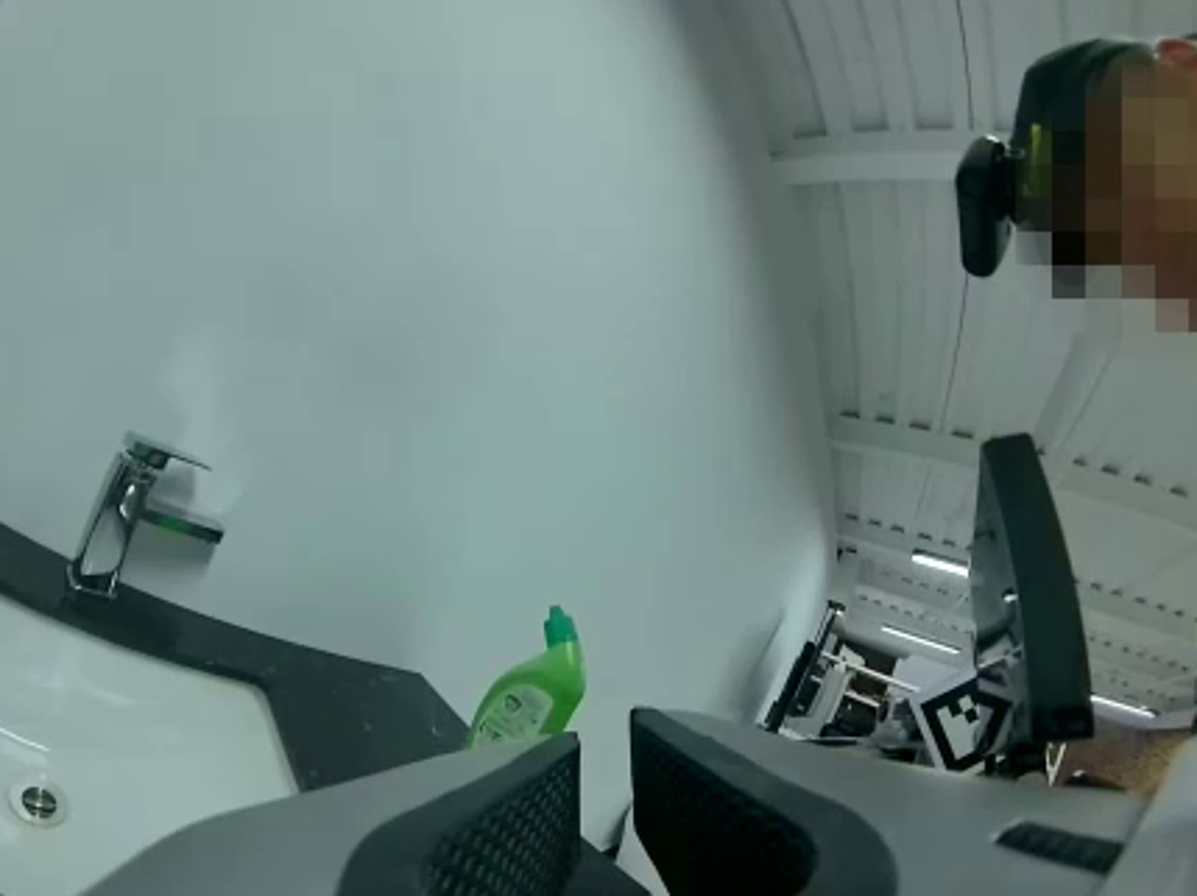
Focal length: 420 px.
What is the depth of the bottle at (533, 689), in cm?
39.9
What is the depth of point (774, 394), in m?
1.627
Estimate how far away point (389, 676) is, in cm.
59.1
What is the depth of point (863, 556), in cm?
439.0
